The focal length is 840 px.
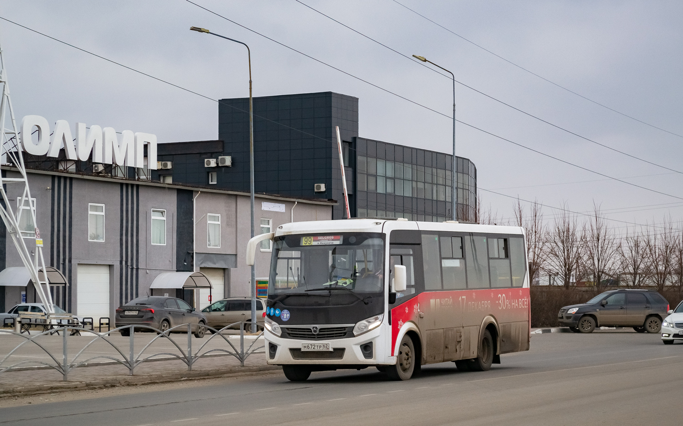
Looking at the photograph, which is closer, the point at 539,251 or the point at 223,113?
the point at 539,251

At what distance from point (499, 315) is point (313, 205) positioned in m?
37.8

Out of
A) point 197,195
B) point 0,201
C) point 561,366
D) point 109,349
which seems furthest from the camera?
point 197,195

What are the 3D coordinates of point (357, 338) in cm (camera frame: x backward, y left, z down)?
(-1452, -28, 217)

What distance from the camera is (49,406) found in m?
12.3

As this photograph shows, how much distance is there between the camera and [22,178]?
124ft

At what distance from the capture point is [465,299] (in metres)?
17.0

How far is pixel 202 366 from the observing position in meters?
18.1

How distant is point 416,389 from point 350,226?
326 cm

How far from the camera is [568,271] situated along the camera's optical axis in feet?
168

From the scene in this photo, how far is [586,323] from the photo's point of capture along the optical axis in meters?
35.7

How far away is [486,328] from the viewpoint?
17.9 metres

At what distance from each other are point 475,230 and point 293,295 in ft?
15.2

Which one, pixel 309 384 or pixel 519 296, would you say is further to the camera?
pixel 519 296

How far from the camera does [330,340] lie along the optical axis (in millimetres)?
14656

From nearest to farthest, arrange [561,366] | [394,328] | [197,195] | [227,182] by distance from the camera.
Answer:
[394,328] < [561,366] < [197,195] < [227,182]

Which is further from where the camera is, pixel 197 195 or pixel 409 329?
pixel 197 195

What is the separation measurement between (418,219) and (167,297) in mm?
44373

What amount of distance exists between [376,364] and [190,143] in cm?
6202

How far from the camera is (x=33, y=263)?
121 feet

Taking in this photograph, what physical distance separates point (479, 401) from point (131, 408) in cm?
487

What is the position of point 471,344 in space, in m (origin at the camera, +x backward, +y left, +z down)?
(-17.16, -2.65, 2.68)

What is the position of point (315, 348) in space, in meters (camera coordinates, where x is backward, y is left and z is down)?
(-14.70, 0.46, 2.37)
